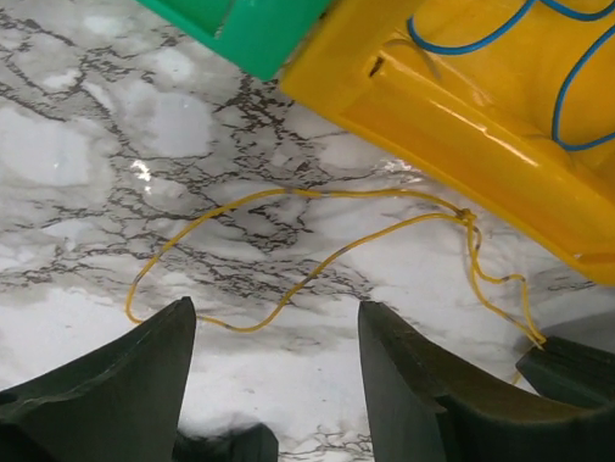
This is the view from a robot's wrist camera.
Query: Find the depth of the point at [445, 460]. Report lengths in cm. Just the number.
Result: 6.6
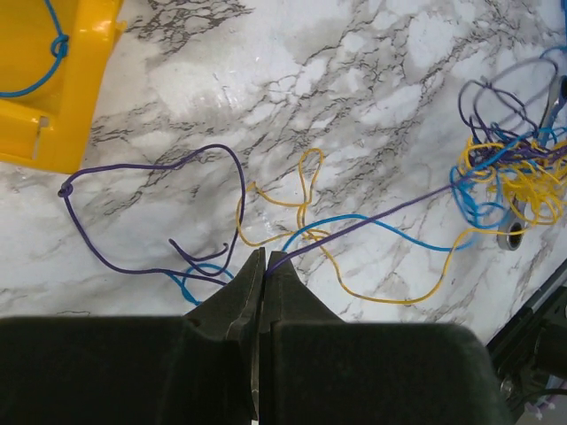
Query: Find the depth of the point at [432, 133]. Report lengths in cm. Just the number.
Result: 30.8
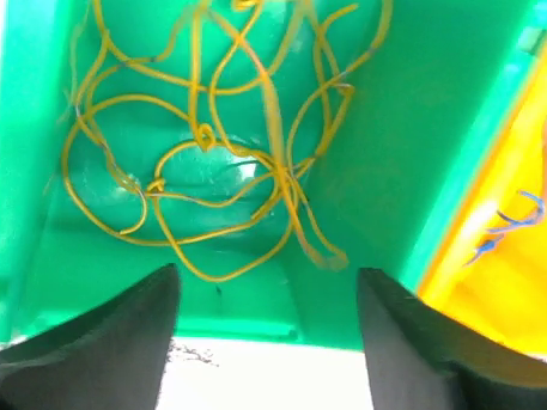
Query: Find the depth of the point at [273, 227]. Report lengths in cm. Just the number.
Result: 21.0
